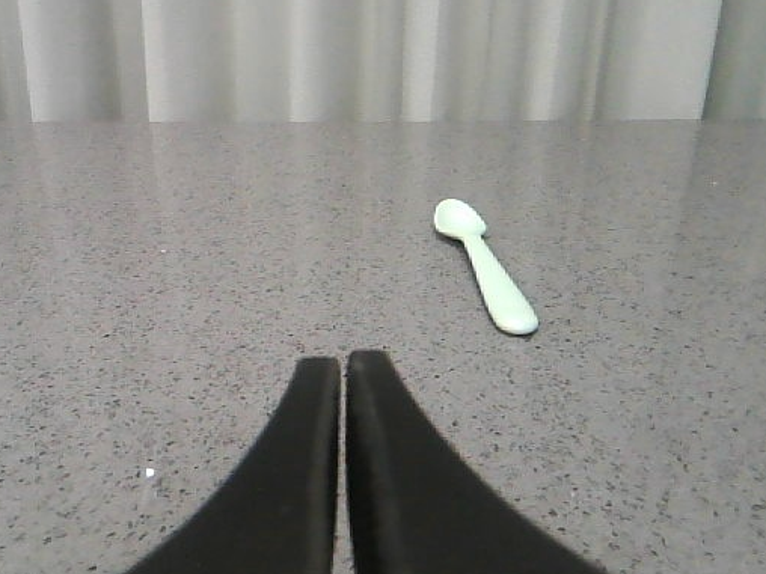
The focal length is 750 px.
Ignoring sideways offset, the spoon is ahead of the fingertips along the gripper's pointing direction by 35.1 cm.
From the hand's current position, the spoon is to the right.
